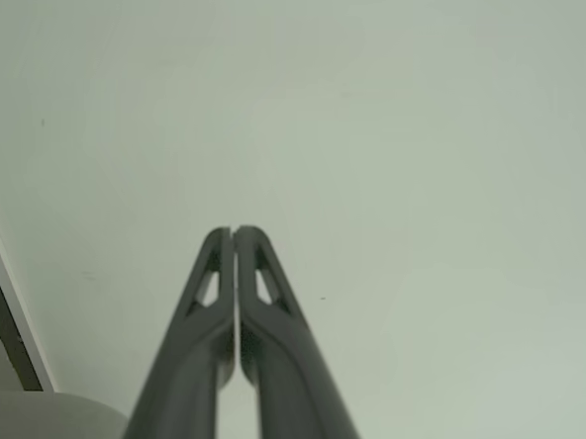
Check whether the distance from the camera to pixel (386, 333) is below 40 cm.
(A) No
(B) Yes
A

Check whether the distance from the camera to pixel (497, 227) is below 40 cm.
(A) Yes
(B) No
B

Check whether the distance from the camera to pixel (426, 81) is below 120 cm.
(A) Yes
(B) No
A

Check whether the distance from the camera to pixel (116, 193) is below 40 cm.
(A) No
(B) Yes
A

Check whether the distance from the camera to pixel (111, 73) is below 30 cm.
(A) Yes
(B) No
B

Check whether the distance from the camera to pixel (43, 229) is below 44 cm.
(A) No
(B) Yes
A

